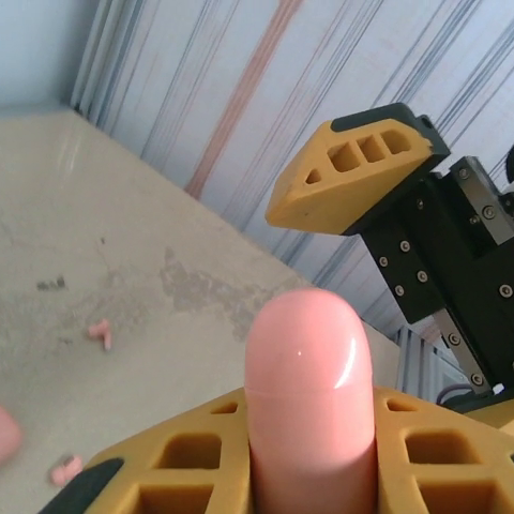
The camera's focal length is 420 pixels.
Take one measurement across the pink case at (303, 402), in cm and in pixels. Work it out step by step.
Physical span: about 2.0 cm
Endpoints: (247, 406), (373, 399)
Apparent span = sqrt((373 - 247)^2 + (406 - 399)^2) = 126 px
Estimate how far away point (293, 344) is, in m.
0.062
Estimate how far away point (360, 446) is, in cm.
6.2
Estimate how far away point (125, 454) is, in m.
0.063
